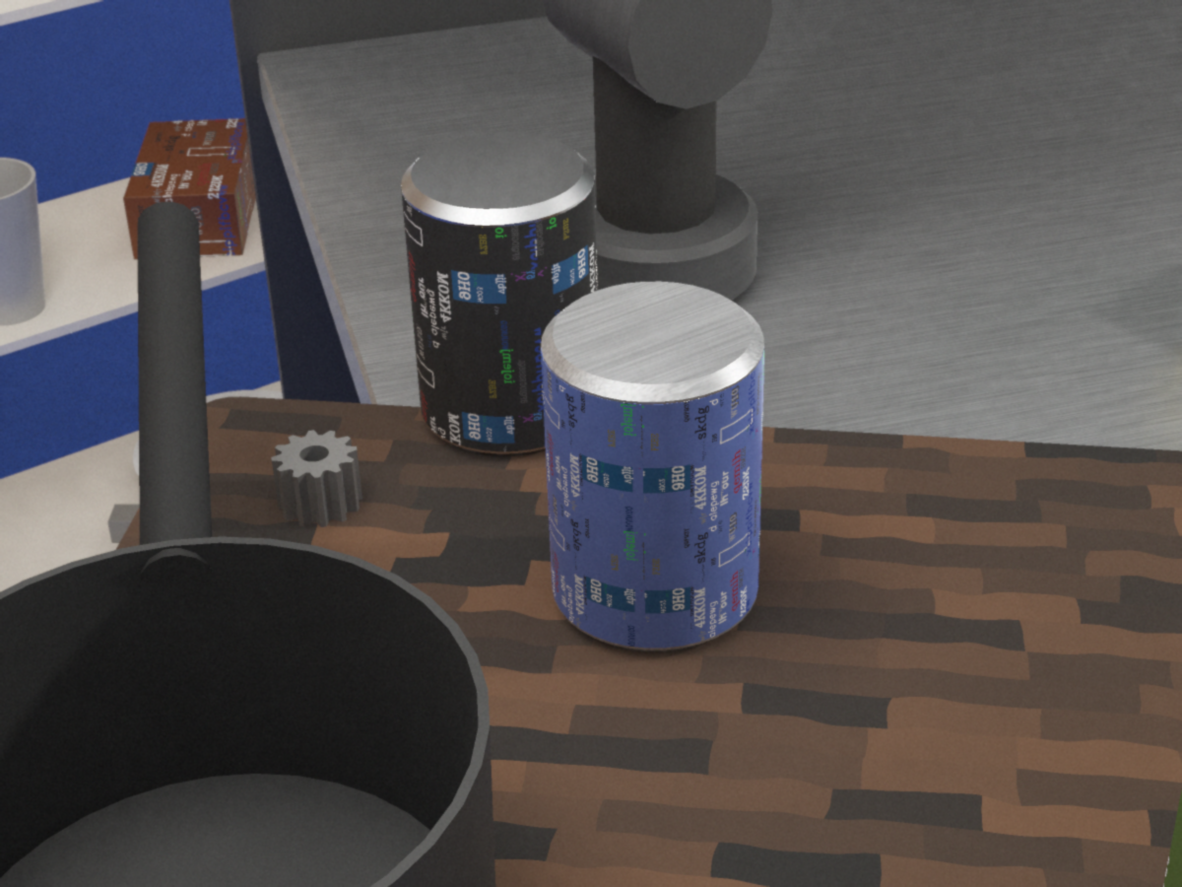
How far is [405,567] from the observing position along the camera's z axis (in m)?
0.74

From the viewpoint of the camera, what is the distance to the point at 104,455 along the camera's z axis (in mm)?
1907

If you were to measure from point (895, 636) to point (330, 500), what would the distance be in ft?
0.72

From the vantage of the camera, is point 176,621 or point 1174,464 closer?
point 176,621

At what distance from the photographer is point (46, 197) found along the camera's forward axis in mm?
2381

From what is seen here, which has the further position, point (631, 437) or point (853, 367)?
point (853, 367)

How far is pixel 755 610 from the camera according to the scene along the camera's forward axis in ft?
2.34

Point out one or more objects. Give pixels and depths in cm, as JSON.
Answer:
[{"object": "can", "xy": [493, 279], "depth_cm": 74.7}]

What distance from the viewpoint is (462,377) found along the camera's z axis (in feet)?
2.54

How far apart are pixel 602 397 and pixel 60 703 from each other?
7.53 inches

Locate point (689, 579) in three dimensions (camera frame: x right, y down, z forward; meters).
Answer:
(0.033, 0.046, 0.674)

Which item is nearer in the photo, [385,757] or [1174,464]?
[385,757]

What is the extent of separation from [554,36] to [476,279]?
438mm

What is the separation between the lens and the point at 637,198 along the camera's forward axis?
0.87m

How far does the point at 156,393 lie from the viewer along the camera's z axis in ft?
2.11

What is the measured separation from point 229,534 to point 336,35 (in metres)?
0.47

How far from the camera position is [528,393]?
0.78m

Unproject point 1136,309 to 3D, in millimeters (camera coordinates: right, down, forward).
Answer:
(240, -59, 880)
